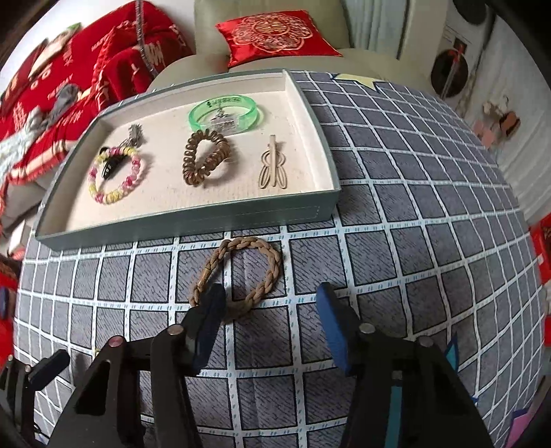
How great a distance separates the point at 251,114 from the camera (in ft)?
0.619

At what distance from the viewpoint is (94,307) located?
0.401 feet

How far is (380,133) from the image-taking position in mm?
198

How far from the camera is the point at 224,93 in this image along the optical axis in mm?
231

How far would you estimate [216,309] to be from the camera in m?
0.098

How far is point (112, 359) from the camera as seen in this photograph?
0.052 metres

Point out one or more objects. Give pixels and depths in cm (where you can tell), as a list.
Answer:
- red embroidered cushion (275, 36)
- brown spiral hair tie (204, 159)
- beige hair clip (271, 169): 16.9 cm
- small black clip (109, 165): 17.3 cm
- braided tan band (240, 272)
- shallow grey-green tray (193, 220): 12.7 cm

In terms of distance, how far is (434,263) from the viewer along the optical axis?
130 millimetres

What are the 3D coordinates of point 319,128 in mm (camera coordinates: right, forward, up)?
(39, 149, 84)

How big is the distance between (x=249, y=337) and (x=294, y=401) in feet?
0.164

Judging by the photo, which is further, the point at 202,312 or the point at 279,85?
the point at 279,85

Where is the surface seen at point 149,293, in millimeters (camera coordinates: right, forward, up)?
(-85, 129, -41)

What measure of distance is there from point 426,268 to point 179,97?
0.335 metres

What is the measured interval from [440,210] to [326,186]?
0.402 ft

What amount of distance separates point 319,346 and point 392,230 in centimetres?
10.0

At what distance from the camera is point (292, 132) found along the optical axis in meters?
0.193

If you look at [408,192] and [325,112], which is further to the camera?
[325,112]

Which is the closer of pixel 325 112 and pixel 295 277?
pixel 295 277
